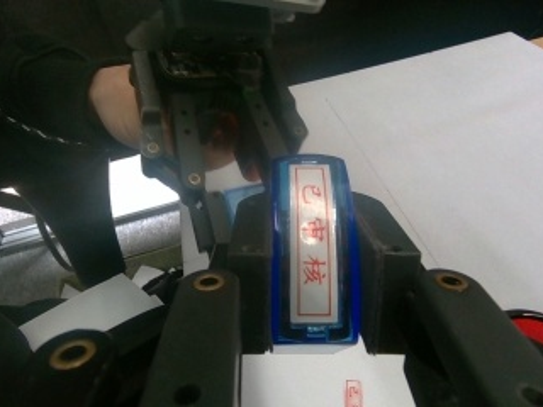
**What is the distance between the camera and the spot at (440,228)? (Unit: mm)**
310 millimetres

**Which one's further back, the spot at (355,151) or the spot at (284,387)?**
the spot at (355,151)

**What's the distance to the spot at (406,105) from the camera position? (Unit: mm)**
435 millimetres

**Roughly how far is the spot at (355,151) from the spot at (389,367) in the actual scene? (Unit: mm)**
224 millimetres

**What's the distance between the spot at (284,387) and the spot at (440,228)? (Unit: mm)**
181 millimetres

